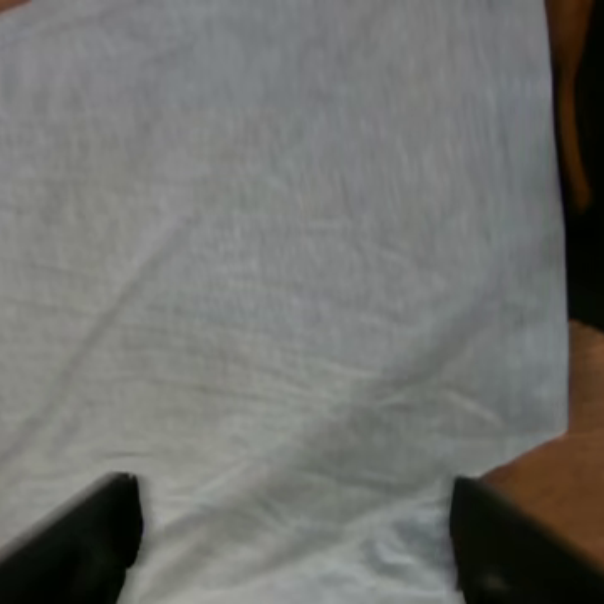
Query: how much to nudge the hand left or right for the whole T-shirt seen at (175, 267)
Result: 5.0 centimeters to the left.
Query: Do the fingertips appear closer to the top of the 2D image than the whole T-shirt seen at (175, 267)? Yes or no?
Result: No.
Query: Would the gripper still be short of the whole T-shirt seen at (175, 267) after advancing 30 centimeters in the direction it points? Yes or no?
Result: No.
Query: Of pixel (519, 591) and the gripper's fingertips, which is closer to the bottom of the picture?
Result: Pixel (519, 591).
